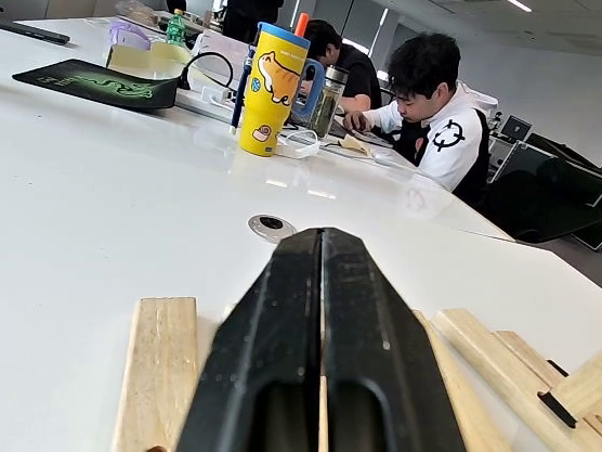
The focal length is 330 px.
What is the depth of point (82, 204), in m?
0.295
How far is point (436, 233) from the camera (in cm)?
55.8
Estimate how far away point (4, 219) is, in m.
0.248
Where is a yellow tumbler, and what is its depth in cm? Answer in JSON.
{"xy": [280, 62], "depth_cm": 52.9}
